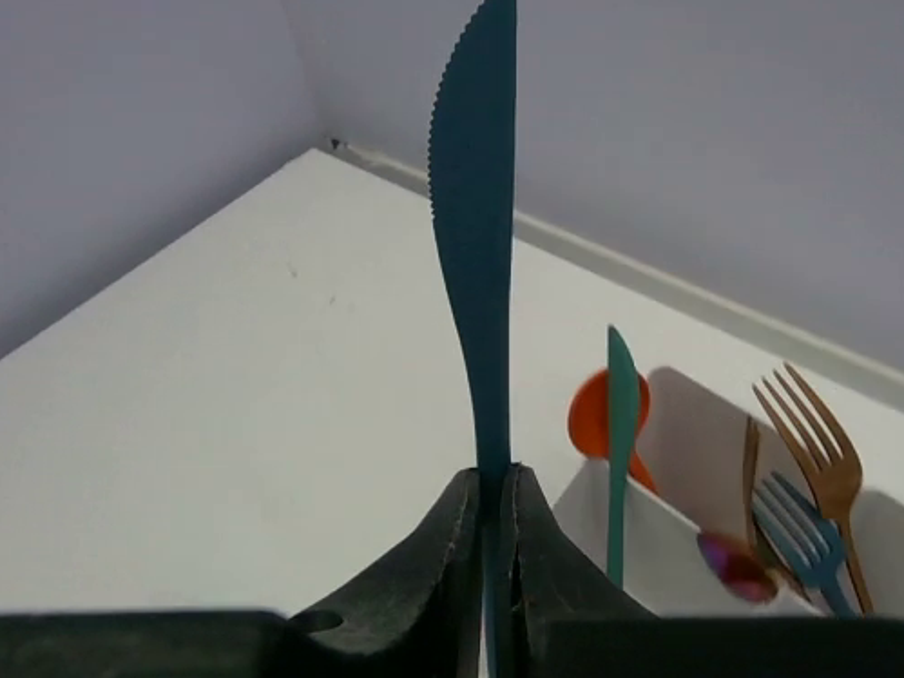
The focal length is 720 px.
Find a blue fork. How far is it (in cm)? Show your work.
Position in the image: (805, 541)
Endpoints: (788, 565), (836, 526)
Apparent size = √((836 − 788)² + (565 − 526)²) = 62 px
True size ≈ 2.3 cm
Distance from the camera = focal length × true size / apparent size = 720 × 2.3 / 62 = 26.7 cm
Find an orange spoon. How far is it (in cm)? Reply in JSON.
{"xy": [587, 432], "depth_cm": 30.1}
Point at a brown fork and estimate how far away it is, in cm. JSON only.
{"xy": [827, 459], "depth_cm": 25.5}
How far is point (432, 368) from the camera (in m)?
0.514
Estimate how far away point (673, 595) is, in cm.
31.0
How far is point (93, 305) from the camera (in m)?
0.587
